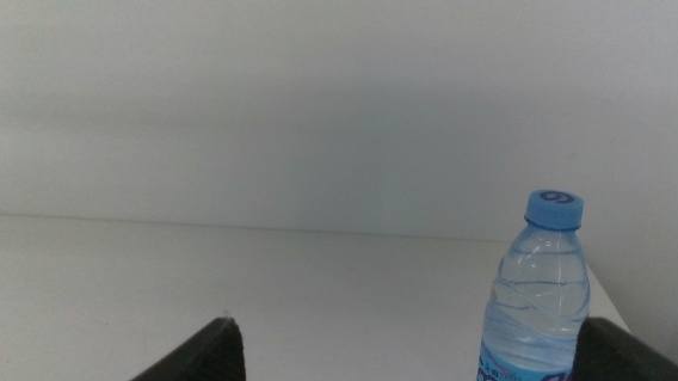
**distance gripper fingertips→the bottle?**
8.9 inches away.

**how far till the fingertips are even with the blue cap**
7.6 inches.

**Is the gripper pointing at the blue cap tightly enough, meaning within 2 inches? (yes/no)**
No.

